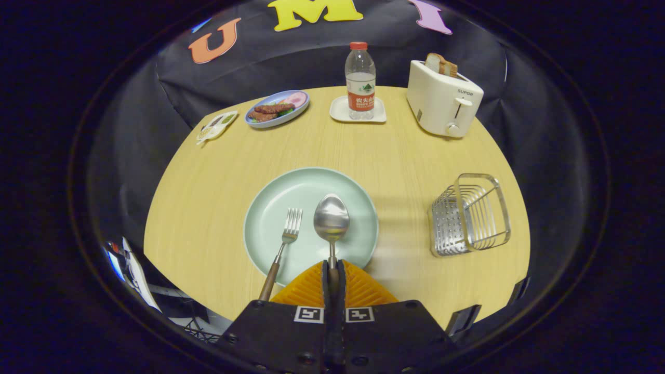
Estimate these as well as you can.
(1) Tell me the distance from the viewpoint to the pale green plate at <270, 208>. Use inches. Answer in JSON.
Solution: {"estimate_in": 10.0}
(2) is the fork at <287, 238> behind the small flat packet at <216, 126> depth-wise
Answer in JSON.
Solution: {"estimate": false}
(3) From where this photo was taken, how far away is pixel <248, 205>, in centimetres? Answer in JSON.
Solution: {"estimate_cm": 27.0}
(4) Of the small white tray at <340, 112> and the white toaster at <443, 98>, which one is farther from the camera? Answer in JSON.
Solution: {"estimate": "small white tray"}
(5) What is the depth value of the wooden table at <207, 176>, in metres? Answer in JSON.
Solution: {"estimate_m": 0.328}
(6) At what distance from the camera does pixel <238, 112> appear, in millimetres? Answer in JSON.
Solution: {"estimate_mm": 488}
